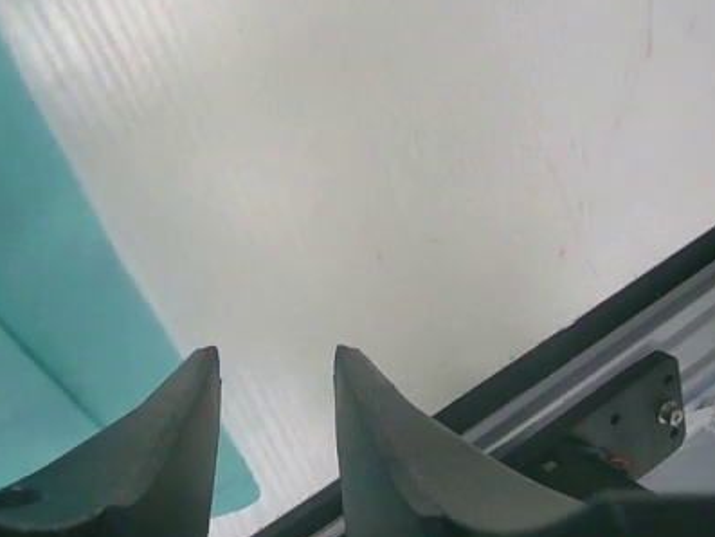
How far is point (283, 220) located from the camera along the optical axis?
263mm

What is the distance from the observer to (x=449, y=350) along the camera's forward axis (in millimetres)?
325

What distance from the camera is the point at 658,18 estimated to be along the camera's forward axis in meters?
0.332

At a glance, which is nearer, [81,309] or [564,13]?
[81,309]

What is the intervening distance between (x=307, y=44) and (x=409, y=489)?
0.201m

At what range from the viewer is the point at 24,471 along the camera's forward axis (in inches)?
8.83

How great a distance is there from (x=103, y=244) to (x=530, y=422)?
9.44 inches

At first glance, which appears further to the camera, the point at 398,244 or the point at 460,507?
the point at 398,244

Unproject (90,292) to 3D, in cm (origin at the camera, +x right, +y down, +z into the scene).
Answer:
(-9.1, 0.8, 23.2)

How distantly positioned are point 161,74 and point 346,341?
13.0 cm

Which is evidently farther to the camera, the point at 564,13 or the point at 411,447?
the point at 564,13

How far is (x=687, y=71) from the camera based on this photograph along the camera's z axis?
352 millimetres

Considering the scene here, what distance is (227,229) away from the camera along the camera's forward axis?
0.252 metres

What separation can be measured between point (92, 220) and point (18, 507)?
0.173 meters

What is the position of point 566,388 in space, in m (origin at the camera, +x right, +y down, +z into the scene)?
(0.109, 0.063, 0.381)

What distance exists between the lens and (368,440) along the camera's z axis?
0.097 m

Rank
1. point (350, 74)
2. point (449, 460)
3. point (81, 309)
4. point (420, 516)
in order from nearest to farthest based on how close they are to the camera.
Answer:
point (420, 516) → point (449, 460) → point (81, 309) → point (350, 74)

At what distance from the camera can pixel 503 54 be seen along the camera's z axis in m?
0.294

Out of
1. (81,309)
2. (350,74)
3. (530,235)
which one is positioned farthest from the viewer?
(530,235)

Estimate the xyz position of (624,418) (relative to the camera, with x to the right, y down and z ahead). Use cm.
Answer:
(14.7, 8.4, 40.5)

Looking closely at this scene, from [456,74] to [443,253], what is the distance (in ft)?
0.241

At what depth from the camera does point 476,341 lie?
332 mm

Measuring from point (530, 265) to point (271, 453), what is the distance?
14.7 cm
